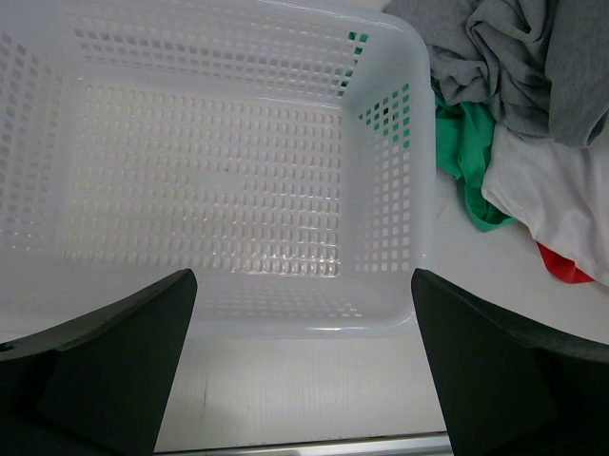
Question: Give an estimate of the distance between the spot at pixel <145, 419> and the white basket at <419, 190>. Answer in millimeters. Digits only.
Answer: 254

Question: Compute the depth of the white basket at <419, 190> in camera coordinates. Answer in millimeters. Digits only.
Answer: 300

Question: Say the depth of the spot at pixel <238, 132>. Answer in millimeters. Digits only.
Answer: 377

